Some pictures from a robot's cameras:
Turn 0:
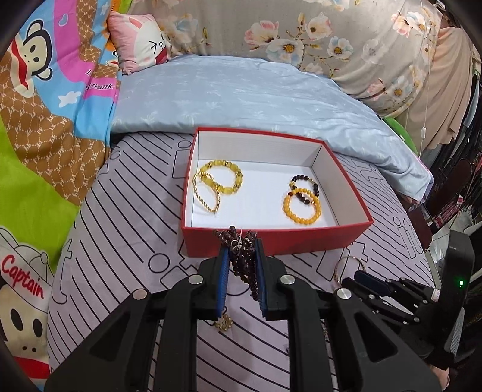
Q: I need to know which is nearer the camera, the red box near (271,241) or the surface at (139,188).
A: The red box near (271,241)
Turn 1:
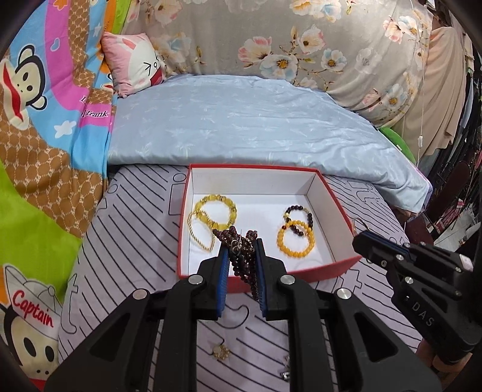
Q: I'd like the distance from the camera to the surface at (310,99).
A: Approximately 867 millimeters
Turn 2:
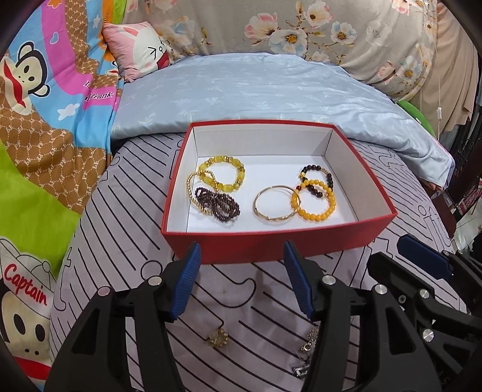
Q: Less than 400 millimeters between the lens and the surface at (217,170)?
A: Yes
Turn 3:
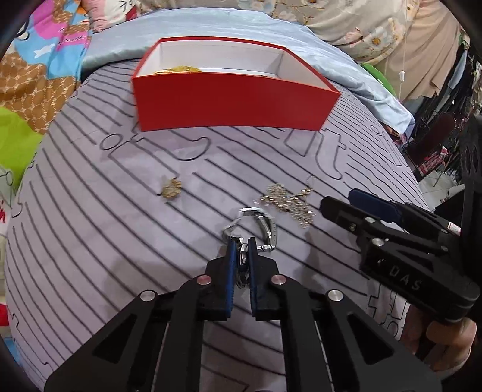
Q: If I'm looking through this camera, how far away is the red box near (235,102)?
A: Approximately 169 millimeters
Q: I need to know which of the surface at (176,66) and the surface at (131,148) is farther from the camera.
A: The surface at (176,66)
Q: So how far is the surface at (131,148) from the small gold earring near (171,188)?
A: Approximately 68 millimeters
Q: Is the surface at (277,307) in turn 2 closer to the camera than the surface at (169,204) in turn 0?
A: Yes
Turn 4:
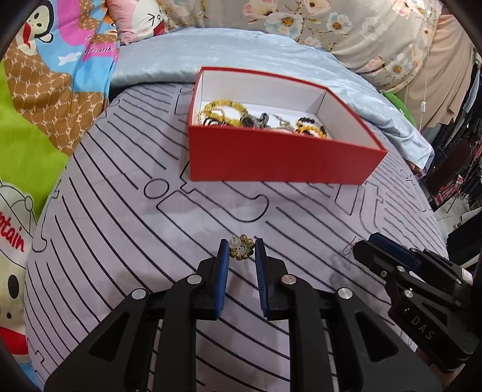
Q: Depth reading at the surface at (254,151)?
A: Approximately 158 millimeters
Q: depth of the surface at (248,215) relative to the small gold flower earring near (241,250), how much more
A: Approximately 41 millimeters
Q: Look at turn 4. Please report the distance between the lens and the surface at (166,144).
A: Approximately 206 millimeters
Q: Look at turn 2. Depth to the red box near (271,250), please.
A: Approximately 161 millimeters
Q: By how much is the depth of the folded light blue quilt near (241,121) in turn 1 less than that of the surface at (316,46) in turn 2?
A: 244 millimeters
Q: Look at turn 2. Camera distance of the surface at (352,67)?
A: Approximately 775 millimeters
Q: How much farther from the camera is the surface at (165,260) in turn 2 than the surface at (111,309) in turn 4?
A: 83 millimeters
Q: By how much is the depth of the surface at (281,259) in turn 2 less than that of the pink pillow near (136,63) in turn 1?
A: 379 millimeters
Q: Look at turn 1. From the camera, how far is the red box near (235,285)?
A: Approximately 184 millimeters
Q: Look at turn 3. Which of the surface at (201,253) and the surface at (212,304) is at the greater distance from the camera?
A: The surface at (201,253)
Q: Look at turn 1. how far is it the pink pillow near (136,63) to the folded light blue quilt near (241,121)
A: Approximately 599 millimeters
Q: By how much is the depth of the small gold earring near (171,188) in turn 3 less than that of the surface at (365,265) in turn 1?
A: 108 millimeters
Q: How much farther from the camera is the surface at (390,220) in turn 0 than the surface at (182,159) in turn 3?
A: 126 millimeters
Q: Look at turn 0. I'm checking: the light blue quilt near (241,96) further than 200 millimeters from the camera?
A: Yes
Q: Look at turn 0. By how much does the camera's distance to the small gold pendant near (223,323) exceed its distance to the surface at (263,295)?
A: Approximately 86 millimeters
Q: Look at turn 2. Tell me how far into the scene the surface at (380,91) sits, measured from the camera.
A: Approximately 780 millimeters
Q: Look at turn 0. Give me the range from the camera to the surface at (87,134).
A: Approximately 274 millimeters
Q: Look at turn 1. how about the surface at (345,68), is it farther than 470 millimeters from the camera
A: Yes
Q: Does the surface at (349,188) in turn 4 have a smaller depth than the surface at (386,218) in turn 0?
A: Yes
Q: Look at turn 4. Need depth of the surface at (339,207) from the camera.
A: Approximately 194 millimeters
